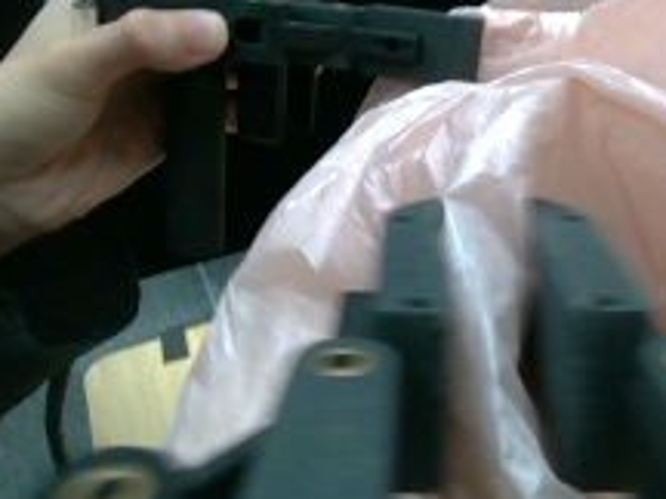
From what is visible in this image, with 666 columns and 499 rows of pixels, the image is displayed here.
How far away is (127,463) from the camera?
64 mm

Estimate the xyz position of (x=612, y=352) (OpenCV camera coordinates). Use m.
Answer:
(0.031, 0.012, 0.072)

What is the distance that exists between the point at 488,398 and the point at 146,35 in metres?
0.184

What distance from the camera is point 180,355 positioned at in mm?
590

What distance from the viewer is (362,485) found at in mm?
56

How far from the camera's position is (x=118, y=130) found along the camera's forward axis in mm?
285

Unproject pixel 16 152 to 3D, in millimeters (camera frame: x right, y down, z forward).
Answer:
(-119, -38, 271)

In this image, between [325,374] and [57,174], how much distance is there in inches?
9.58

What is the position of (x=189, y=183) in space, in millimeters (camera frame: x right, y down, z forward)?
(-58, -28, 285)

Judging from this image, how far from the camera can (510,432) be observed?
84 mm

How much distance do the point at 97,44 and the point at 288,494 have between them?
21.5 centimetres

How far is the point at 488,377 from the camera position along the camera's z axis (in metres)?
0.086

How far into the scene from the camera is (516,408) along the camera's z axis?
85 mm

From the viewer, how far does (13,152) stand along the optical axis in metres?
0.271

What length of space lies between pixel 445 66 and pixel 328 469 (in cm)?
18.8

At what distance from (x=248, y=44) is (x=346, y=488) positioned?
0.639 ft

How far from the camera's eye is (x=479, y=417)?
86 mm
